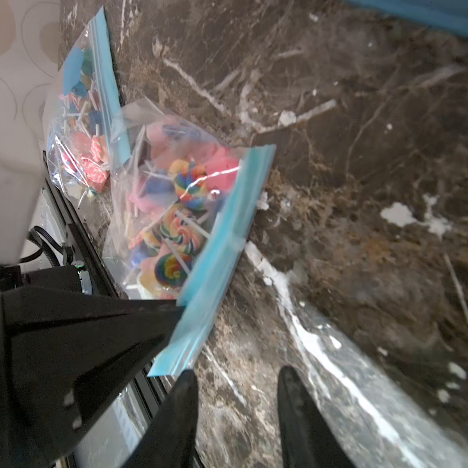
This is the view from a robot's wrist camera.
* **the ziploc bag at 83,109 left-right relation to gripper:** left
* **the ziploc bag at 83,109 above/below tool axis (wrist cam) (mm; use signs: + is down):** -73
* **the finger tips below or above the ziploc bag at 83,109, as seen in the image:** below
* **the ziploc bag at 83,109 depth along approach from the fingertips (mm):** 226
